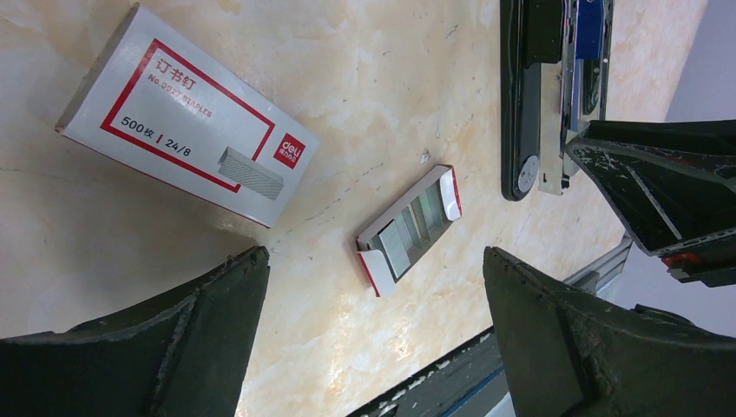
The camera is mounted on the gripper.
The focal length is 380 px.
Find the distance between the point at <541, 203> and the camera.
In camera coordinates, the point at <541, 203> has a depth of 34.4 centimeters.
how far between the point at <329, 142> and the point at <16, 215>
The distance from the point at <329, 142> to the point at <16, 215> is 10.1 centimeters.
how far the point at <118, 264> from the point at <546, 81>
The point at <546, 81> lies at a distance from the point at <118, 264> of about 23.6 centimeters.
Please tell me the depth of the point at <220, 226> as seen from the camera.
The distance between the lens and the point at <220, 226> is 13.7 centimeters.
